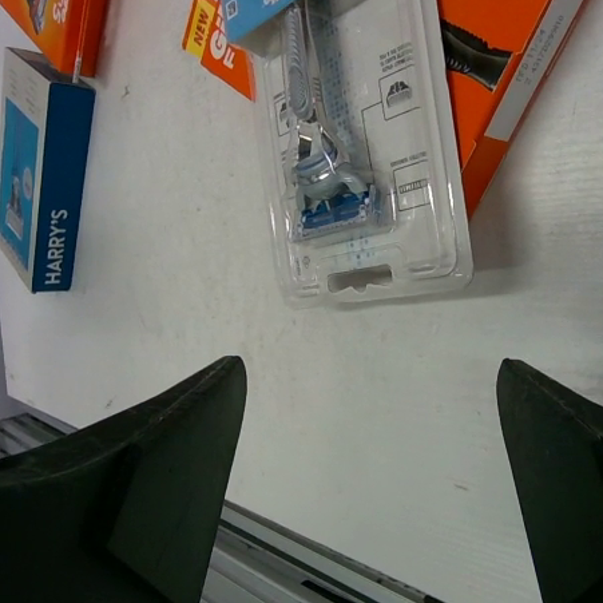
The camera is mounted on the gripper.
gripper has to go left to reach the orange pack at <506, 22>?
No

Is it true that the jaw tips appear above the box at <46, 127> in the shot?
No

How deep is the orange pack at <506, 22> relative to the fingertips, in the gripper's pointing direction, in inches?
3.5 in

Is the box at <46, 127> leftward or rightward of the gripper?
Left

